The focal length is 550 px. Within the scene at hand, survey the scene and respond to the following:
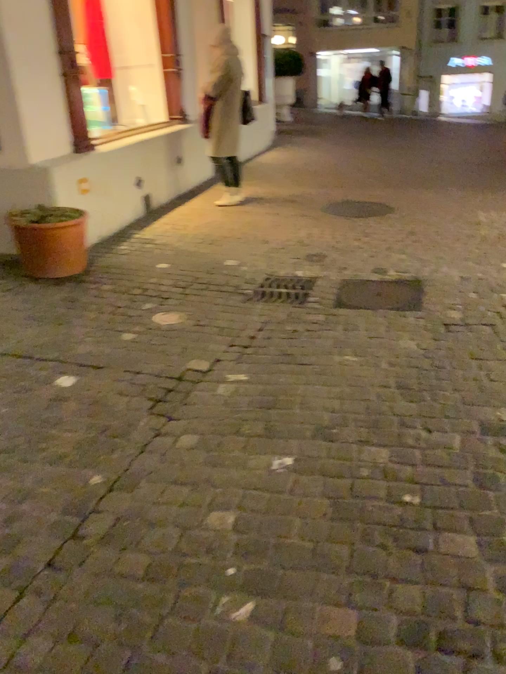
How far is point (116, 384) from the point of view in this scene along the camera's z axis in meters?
2.56

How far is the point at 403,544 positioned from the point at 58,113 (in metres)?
4.02

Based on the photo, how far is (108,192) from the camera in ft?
15.0

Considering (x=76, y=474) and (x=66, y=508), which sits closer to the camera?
(x=66, y=508)

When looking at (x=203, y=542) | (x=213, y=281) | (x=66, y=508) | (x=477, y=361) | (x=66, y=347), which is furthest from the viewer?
(x=213, y=281)

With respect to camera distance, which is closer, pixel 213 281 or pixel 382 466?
pixel 382 466

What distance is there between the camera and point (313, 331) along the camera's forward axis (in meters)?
3.02

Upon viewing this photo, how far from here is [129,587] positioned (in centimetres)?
153

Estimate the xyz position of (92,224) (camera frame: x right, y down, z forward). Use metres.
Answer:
(-1.26, -0.84, 4.38)

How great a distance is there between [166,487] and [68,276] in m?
2.39

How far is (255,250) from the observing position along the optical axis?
437 centimetres

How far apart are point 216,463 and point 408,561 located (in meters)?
0.76

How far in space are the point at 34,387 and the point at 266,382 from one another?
1055 millimetres

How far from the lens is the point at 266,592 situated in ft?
4.84

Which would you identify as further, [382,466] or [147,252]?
[147,252]

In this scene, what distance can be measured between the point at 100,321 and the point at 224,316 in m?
0.72

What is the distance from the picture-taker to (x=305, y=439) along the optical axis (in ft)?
6.95

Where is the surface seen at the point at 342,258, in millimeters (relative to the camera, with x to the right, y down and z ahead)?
(687, -543, 4199)

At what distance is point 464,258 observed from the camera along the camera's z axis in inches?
163

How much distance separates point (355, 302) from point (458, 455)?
1528mm

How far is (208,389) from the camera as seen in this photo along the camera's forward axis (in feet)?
8.24

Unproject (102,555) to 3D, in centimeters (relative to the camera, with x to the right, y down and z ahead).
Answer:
(-44, 67, 165)

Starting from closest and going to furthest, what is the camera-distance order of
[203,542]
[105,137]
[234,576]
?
1. [234,576]
2. [203,542]
3. [105,137]
